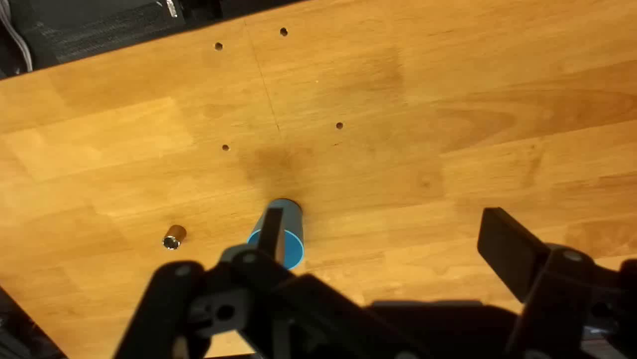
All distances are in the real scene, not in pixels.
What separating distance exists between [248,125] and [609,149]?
461 millimetres

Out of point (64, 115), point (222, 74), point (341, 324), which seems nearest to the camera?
point (341, 324)

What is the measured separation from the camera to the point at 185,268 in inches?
4.16

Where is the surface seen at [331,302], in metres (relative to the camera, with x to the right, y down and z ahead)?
(0.003, 0.029, 0.087)

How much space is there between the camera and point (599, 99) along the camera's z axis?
16.90 inches

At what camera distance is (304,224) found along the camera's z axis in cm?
56.0

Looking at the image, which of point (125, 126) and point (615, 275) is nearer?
point (615, 275)

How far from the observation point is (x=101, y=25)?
115.2cm

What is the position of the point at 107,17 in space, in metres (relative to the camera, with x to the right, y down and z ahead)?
(-0.663, -0.510, 1.141)

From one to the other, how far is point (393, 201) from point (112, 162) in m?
0.41

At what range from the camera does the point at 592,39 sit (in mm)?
398

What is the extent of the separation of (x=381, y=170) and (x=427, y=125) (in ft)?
0.28

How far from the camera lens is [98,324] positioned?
0.72 metres

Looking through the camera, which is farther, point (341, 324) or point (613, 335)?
point (613, 335)

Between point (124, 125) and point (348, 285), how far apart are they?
1.385 feet

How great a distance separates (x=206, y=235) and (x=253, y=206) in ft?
0.33

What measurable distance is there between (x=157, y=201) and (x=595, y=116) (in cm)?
60.2

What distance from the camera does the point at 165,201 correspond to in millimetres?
558

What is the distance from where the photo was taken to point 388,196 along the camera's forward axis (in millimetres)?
522

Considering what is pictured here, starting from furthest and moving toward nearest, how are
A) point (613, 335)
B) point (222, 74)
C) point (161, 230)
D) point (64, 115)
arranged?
point (161, 230) > point (64, 115) > point (222, 74) > point (613, 335)

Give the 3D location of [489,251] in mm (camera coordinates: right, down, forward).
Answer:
(73, 30, 156)

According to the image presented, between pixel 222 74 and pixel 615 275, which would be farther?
pixel 222 74

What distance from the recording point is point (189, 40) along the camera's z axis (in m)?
0.43
